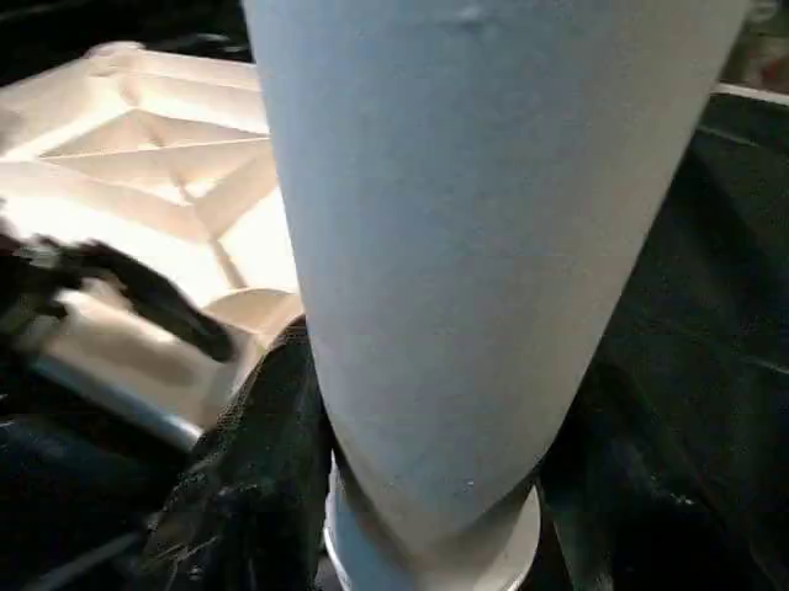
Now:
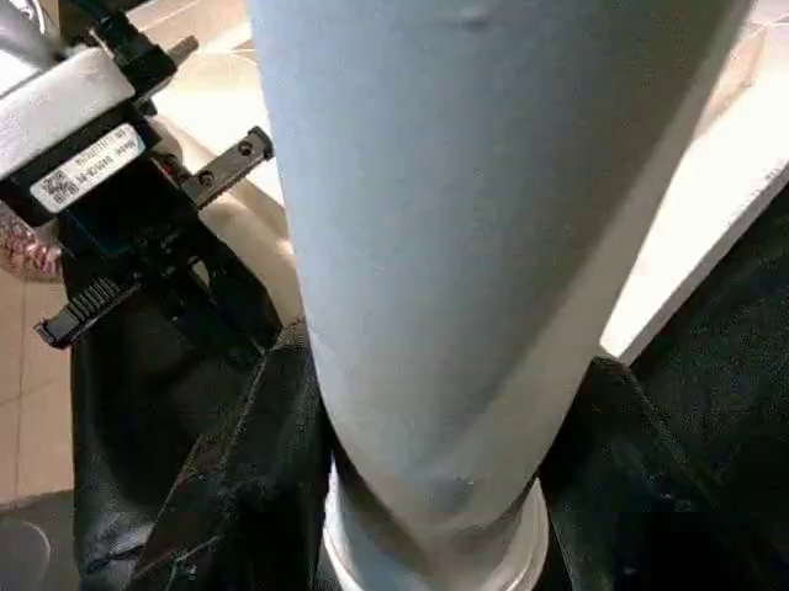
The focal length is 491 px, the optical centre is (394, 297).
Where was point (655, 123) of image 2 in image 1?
on the gripper
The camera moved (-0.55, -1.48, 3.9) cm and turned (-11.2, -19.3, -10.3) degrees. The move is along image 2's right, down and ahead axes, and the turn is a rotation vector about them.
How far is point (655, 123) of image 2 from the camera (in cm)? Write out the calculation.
Match in image 1: it moves with the camera, so can't triangulate
Depth: about 4.1 cm
